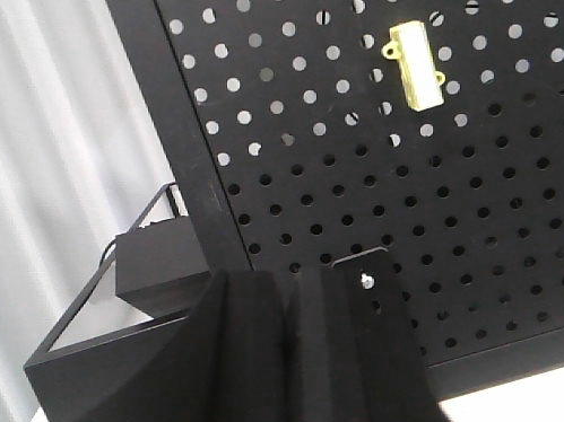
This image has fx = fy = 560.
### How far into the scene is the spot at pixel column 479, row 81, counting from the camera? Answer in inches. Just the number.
9.9

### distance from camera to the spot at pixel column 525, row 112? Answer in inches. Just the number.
10.1

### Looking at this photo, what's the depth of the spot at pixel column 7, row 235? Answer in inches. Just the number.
39.0

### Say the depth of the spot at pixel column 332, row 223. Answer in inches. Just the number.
10.8

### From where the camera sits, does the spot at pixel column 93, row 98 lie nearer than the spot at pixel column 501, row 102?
no

